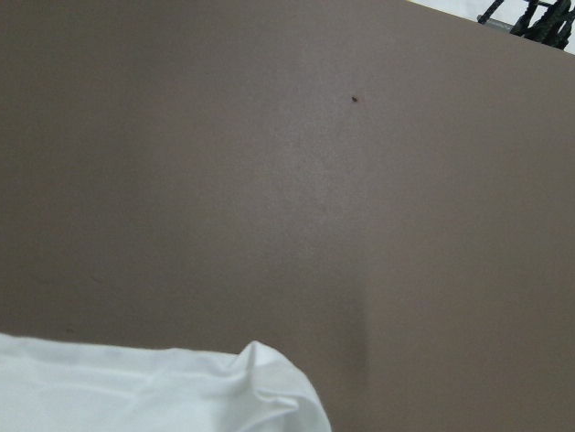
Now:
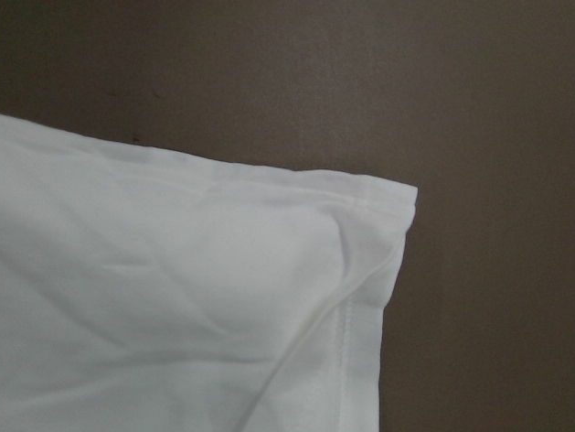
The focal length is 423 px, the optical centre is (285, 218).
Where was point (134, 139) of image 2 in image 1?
[68, 329]
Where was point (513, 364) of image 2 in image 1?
out of view
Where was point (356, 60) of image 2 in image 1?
[305, 220]
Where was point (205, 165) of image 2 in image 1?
[140, 356]
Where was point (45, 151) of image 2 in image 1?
out of view
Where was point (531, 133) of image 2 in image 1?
[488, 278]
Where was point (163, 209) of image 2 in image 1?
[88, 424]
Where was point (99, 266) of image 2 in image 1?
out of view
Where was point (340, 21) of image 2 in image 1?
[287, 181]
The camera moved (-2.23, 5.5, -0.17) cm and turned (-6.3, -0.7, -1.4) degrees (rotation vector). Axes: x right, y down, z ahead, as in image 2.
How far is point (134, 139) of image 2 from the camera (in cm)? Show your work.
Match in image 1: (68, 329)
Lens distortion: small
Without the rotation = (68, 329) rotated by (6.3, 0.7, 1.4) degrees = (77, 275)
Disparity in y = 275 - 139 = 136 px
Pixels from centre = 275 - 218 = 57 px
Depth = (focal length · move down - pixels from centre · move ahead) / disparity = (423 · 5.5 - 57 · (-0.17)) / 136 = (2326.5 - (-9.69)) / 136 = 2336.19 / 136 = 17.2 cm
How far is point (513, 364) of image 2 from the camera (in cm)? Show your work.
Match in image 1: out of view, so can't triangulate
Estimated depth ≈ 19.8 cm
